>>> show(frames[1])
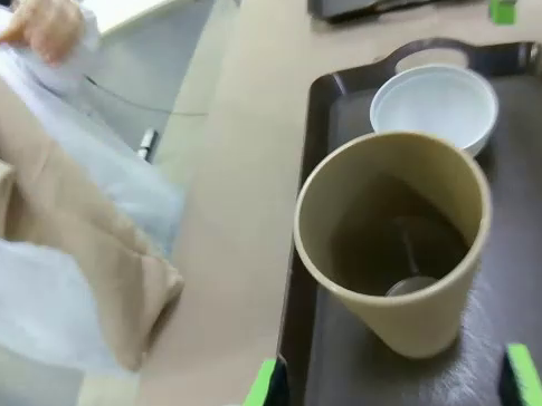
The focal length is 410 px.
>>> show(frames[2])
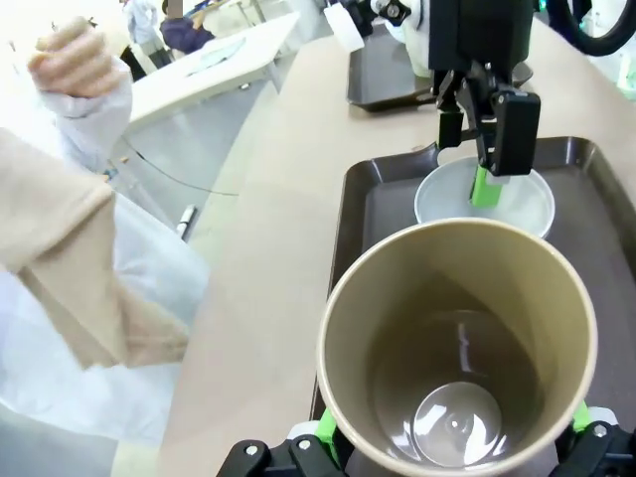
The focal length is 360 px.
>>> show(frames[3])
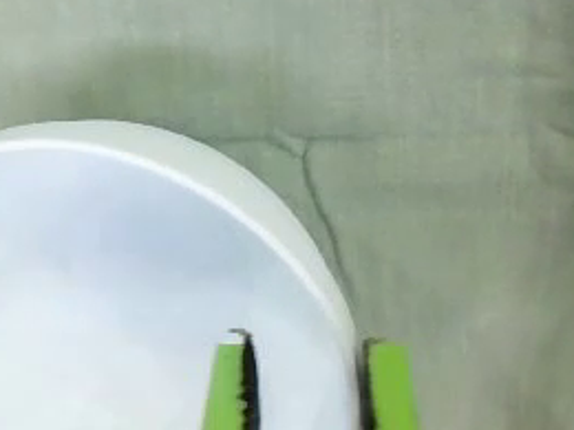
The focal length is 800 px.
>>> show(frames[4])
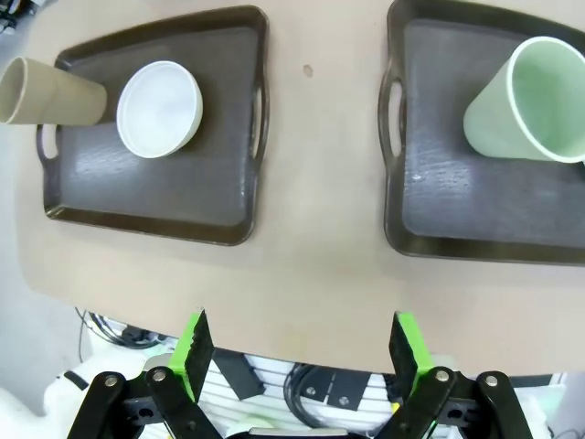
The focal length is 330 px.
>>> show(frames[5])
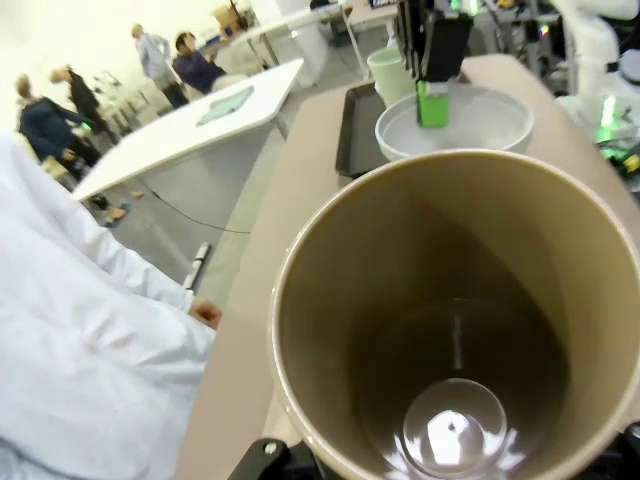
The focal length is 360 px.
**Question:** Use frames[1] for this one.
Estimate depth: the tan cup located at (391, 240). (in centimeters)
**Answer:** 26.2 cm

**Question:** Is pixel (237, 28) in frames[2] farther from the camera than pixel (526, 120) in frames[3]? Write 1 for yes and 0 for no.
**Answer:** 1

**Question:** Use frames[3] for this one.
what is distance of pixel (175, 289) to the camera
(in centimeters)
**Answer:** 18.1 cm

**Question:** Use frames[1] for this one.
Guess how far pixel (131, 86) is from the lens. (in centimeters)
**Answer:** 262.6 cm

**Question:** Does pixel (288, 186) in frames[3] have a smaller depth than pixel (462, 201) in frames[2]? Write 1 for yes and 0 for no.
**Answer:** 1

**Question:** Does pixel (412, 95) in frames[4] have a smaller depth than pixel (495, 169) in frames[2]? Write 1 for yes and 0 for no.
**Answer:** 0

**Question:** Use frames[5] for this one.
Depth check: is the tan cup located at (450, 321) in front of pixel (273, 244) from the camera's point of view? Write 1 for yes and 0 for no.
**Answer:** 1

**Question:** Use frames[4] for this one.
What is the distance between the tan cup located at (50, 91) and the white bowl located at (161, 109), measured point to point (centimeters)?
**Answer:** 14.1 cm

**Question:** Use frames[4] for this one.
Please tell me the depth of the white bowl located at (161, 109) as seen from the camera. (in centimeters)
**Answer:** 35.9 cm

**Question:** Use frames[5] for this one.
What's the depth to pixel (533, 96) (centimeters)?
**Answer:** 60.1 cm

